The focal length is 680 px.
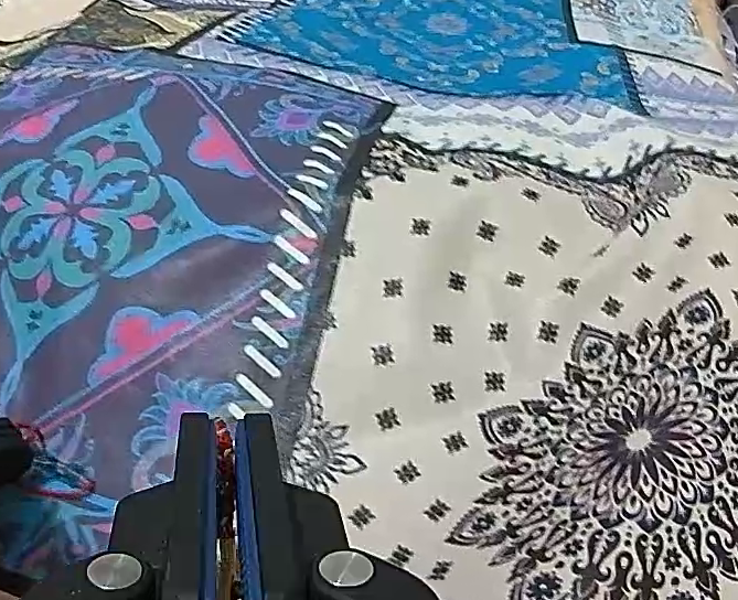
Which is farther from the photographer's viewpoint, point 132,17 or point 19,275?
point 132,17

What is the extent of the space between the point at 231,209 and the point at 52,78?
5.72 inches

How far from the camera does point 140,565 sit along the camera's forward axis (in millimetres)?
77

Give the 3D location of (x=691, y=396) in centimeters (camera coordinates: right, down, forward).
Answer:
(8.8, 2.6, 16.7)

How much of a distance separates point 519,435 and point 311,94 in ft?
0.609

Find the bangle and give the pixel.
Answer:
(223, 445)

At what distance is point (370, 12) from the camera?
0.488 m

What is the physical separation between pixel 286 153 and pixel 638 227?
13.8cm

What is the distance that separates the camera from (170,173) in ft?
0.847

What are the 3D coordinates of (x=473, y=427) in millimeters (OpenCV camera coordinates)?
(33, 39, 205)

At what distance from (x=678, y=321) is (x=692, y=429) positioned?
39 millimetres

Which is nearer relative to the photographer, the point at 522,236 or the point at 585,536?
the point at 585,536

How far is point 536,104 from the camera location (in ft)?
1.141

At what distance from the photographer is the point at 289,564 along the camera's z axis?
0.084 m

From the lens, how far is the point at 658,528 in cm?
14.6

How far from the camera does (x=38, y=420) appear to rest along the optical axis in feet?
0.704

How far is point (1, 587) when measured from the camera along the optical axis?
17.6 centimetres

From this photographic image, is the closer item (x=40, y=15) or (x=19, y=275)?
(x=19, y=275)
